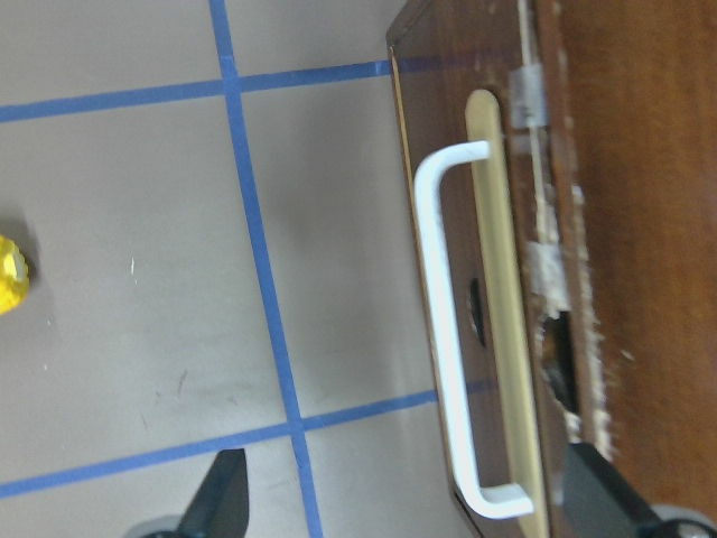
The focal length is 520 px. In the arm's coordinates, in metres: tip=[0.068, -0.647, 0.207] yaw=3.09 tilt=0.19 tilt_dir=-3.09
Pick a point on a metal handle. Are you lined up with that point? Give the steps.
Metal handle: at (504, 501)
Where the gripper would land: (325, 324)
Gap right in the image ≈ 0.062 m
Gap up in the image ≈ -0.055 m
Image right, in the arm's axes = (cos(yaw), sin(yaw)) = (cos(3.09), sin(3.09)) = (-0.999, 0.052)
Image up, in the arm's axes = (-sin(yaw), cos(yaw)) = (-0.052, -0.999)
Move = gap right × image right + gap up × image up = 0.062 × (-0.999, 0.052) + (-0.055) × (-0.052, -0.999) = (-0.059, 0.058) m
Target = tip + move = (0.068, -0.647) + (-0.059, 0.058) = (0.009, -0.589) m
Distance to move = √((-0.059)² + 0.058²) = 0.083 m
Lined up (within 0.02 m)? 0.083 ≥ 0.02, so no
